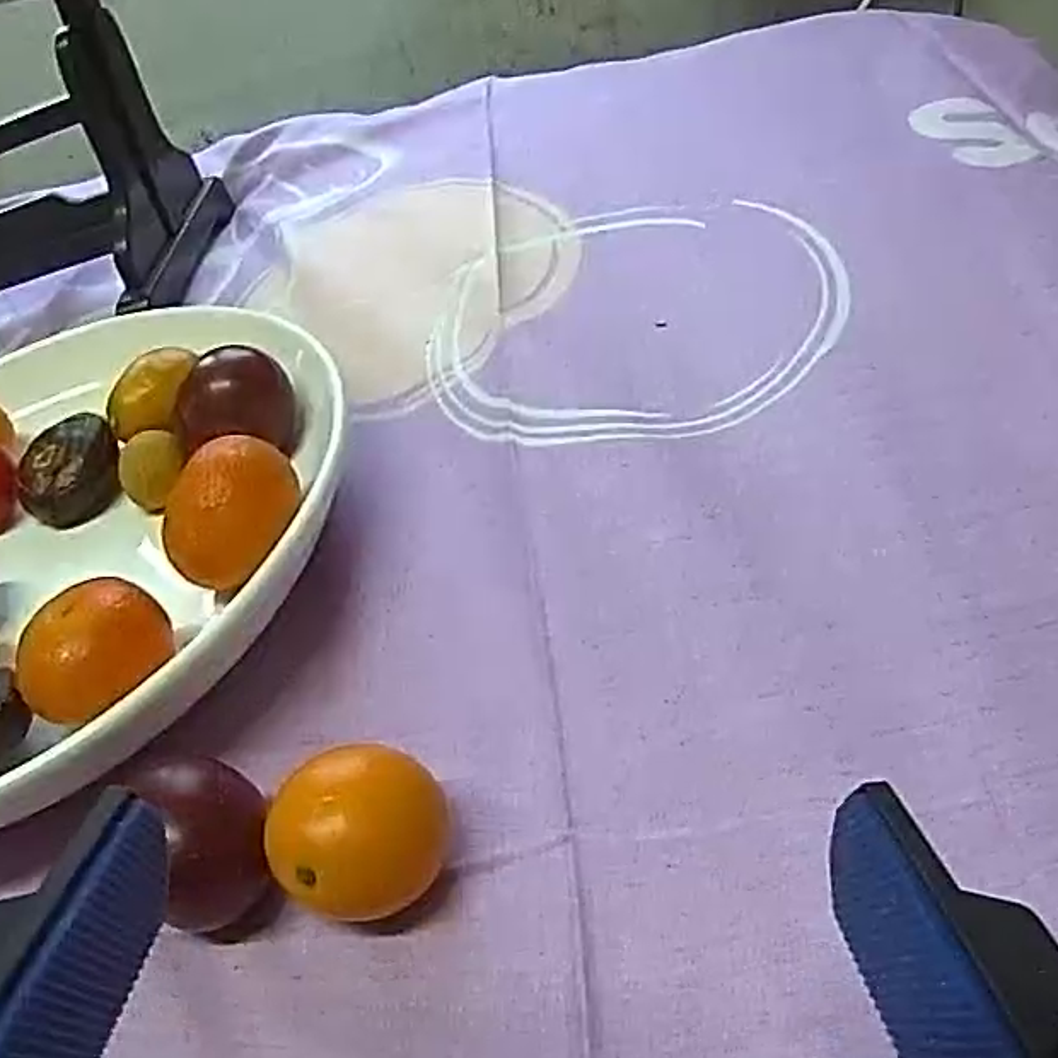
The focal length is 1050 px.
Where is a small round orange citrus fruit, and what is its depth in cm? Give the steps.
Location: (359, 821)
Edges: (267, 833), (447, 833)
Size in pixels = 447 − 267 = 180 px
True size ≈ 3.7 cm
Depth = focal length × true size / size in pixels = 1050 × 3.7 / 180 = 21.6 cm
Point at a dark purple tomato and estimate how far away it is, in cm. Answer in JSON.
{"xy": [217, 867], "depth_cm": 20.8}
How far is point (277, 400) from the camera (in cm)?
33.0
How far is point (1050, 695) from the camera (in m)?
0.207
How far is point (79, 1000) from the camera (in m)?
0.085
